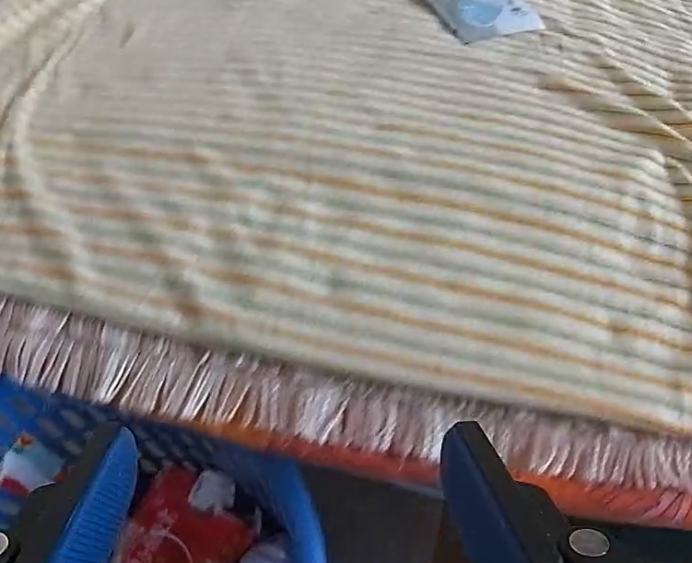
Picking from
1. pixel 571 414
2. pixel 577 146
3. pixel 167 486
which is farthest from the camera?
pixel 167 486

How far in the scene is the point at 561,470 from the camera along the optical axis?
17.5 cm

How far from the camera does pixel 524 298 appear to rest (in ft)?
0.670

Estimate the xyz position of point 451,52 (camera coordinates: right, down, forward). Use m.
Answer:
(0.057, -0.119, 0.278)

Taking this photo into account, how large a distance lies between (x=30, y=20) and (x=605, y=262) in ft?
1.256

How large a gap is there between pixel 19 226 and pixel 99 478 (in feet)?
0.603

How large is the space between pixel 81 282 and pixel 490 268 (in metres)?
0.160

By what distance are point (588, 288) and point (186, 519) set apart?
30.3 cm

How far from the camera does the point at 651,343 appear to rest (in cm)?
19.4

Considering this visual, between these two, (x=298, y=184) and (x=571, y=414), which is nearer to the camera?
(x=571, y=414)

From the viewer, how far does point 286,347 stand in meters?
0.193

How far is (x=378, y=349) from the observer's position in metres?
0.194

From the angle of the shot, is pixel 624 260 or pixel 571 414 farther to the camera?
pixel 624 260

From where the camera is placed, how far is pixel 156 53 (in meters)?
0.289

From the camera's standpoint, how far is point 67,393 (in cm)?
19.3

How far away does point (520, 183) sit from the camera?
228mm

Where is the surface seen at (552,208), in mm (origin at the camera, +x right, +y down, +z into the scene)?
(86, -30, 223)

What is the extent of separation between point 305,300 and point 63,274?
0.334 feet

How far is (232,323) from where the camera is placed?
0.198 metres

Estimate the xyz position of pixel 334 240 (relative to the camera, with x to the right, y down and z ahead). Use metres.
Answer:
(-0.004, -0.016, 0.219)

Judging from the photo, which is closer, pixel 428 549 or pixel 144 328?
pixel 144 328

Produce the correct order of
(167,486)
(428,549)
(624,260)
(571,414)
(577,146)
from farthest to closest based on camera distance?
1. (428,549)
2. (167,486)
3. (577,146)
4. (624,260)
5. (571,414)

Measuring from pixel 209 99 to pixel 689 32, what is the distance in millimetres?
309
